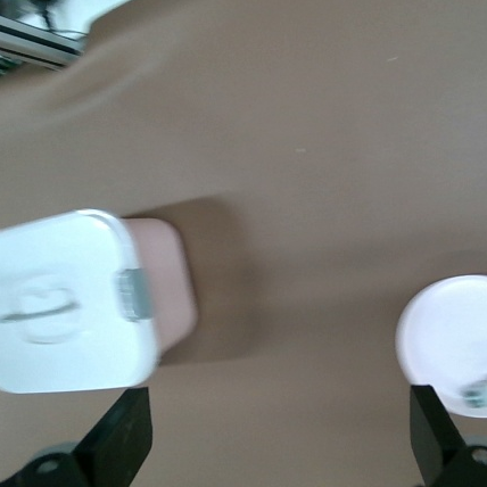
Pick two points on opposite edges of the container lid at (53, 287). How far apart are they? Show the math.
Physical size ≈ 23.8 cm
Edge pixels: (41, 220), (73, 390)
Apparent size = √((73 − 41)² + (390 − 220)²) = 173 px
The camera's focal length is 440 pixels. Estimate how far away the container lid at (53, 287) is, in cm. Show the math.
Distance = focal length × physical size ÷ apparent size = 440 × 23.8 ÷ 173 = 60.5 cm
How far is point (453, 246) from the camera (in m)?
0.554
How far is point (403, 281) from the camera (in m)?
0.582
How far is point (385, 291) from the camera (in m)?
0.592
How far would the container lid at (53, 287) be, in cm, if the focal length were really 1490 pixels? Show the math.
Distance = focal length × physical size ÷ apparent size = 1490 × 23.8 ÷ 173 = 205.0 cm
